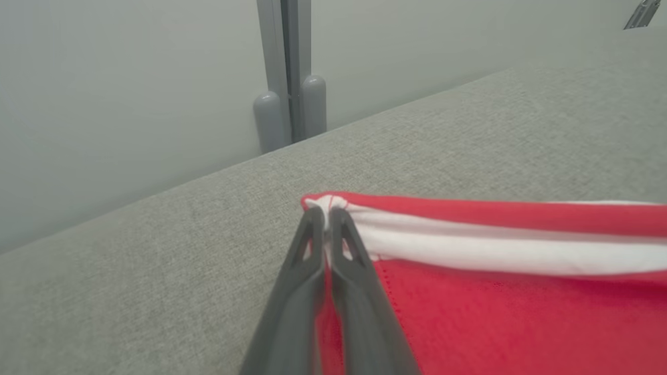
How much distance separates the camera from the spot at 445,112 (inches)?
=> 8.9 in.
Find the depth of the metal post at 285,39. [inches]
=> Close to 15.9 in.
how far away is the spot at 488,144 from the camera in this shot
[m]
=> 0.198 m, roughly.
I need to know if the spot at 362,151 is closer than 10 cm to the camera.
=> Nope
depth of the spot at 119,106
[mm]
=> 339 mm, roughly.
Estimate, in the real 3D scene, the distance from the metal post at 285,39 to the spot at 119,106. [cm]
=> Looks like 20.5 cm.
